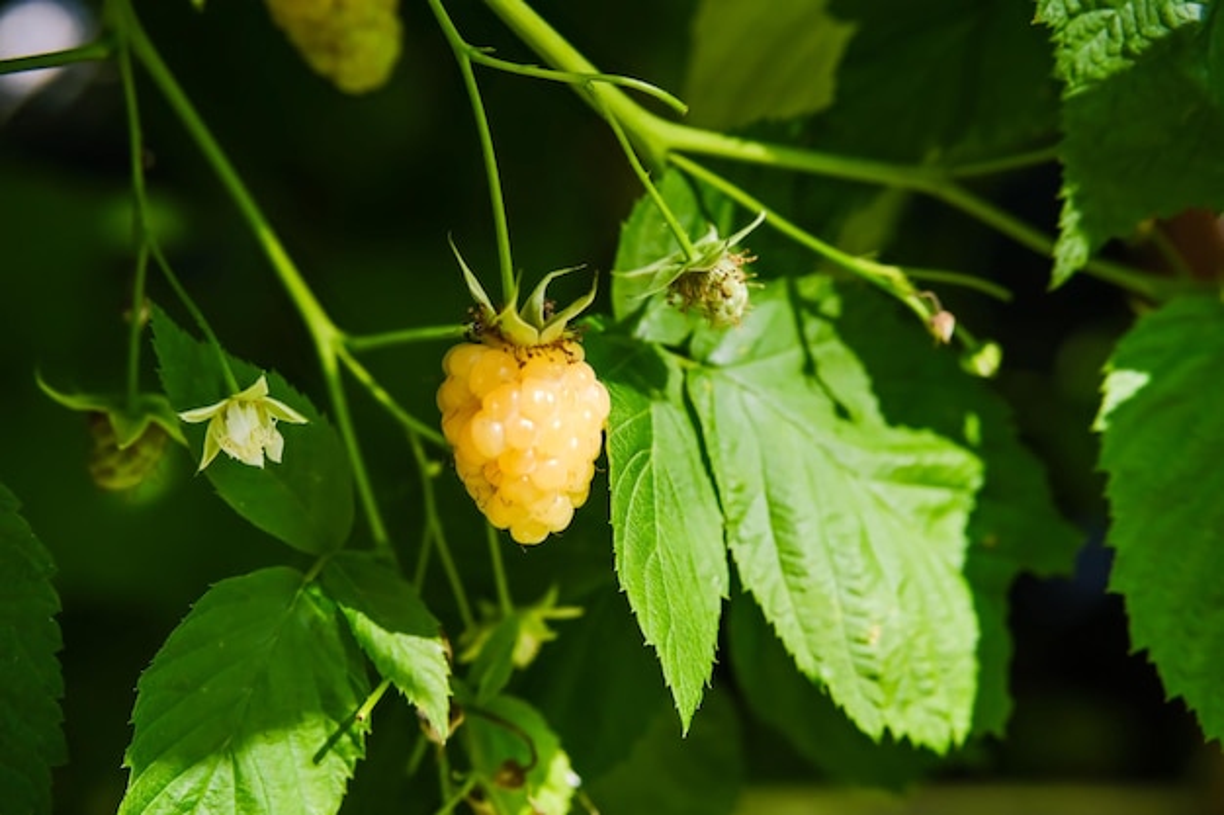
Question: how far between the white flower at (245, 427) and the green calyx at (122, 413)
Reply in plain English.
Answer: Measured in 3D, the distance from the white flower at (245, 427) to the green calyx at (122, 413) is 2.8 centimetres.

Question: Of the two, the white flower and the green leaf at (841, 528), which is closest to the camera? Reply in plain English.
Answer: Of the white flower and the green leaf at (841, 528), the lower depth value goes to the white flower.

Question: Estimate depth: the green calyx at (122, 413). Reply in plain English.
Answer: Looking through the camera, the green calyx at (122, 413) is about 26.3 centimetres away.

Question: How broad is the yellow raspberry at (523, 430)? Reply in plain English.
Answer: In reality, the yellow raspberry at (523, 430) is 1.7 centimetres wide.

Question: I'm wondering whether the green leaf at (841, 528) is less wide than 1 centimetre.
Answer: no

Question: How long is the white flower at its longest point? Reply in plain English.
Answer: At full length, the white flower measures close to 1.3 centimetres.

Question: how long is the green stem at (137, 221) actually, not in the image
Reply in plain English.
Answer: The longest measurement of the green stem at (137, 221) is around 4.1 centimetres.

